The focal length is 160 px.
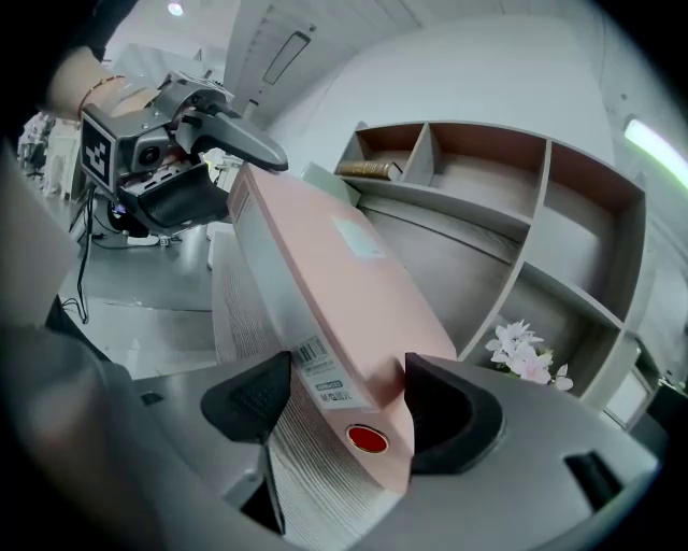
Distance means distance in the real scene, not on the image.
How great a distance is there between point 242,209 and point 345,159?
0.605m

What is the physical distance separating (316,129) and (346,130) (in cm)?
50.0

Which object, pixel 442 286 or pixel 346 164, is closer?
pixel 442 286

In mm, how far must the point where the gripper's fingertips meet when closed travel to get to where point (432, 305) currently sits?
397

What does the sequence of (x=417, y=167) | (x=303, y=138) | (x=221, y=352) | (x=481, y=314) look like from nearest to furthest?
(x=221, y=352), (x=481, y=314), (x=417, y=167), (x=303, y=138)

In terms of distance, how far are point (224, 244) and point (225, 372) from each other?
48.6cm

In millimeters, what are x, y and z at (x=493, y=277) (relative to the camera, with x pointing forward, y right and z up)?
(309, 359, -5)

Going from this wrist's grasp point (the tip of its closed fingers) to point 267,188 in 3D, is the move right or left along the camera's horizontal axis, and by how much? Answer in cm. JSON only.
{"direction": "left", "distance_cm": 5.0}

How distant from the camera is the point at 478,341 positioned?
0.240m

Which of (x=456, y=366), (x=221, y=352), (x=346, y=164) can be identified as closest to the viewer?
(x=456, y=366)

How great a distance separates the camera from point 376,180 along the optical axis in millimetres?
417

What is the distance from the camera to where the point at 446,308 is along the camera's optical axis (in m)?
0.384

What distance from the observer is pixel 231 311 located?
215mm

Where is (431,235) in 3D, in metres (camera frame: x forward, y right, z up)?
(0.427, 0.251, 0.115)

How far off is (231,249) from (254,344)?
0.341 m

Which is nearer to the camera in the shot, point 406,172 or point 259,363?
point 259,363

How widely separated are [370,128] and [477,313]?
2.196ft

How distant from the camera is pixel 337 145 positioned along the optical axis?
2.710 feet

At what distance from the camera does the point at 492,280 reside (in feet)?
1.017

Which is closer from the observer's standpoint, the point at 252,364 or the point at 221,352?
the point at 252,364

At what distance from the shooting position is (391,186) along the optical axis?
1.320ft

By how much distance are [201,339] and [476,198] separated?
1.217 m

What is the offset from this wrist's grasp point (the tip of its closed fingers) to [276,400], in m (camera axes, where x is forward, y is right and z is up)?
(-0.037, -0.029, -0.013)

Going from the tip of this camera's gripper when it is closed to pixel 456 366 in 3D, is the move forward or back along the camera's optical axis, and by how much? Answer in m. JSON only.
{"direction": "back", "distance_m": 0.046}

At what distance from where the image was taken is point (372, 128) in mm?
452

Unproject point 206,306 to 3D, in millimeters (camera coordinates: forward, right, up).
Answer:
(674, -697, -158)

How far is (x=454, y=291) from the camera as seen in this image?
375 millimetres
